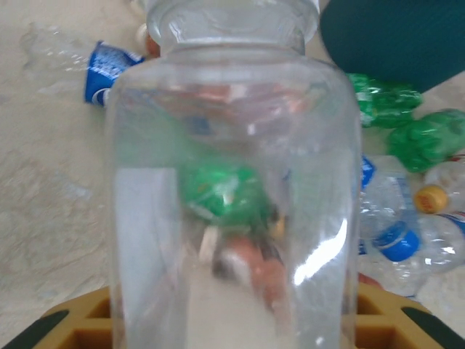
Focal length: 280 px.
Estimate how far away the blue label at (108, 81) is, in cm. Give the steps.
True span ≈ 4.9 cm
Endpoints: (100, 104), (120, 48)
Span in pixels = √((120 − 100)² + (104 − 48)²) = 59 px
Distance = focal length × true span / span in pixels = 280 × 4.9 / 59 = 23.3 cm
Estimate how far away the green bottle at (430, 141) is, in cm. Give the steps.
True span ≈ 5.6 cm
Endpoints: (420, 119), (440, 162)
Span in pixels = √((440 − 420)² + (162 − 119)²) = 47 px
Distance = focal length × true span / span in pixels = 280 × 5.6 / 47 = 33.4 cm
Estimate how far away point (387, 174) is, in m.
0.278
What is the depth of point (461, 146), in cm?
34.6
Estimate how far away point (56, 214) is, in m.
0.216
